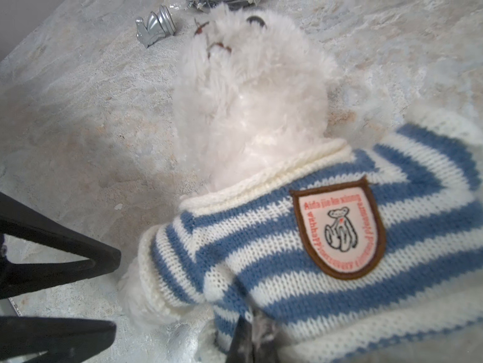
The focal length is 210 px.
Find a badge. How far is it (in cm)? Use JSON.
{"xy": [341, 227], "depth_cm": 8.4}
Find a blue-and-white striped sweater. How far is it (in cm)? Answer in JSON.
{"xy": [228, 253], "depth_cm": 9.7}
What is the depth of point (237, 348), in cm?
6.9
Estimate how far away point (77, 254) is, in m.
0.123
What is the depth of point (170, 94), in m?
0.257
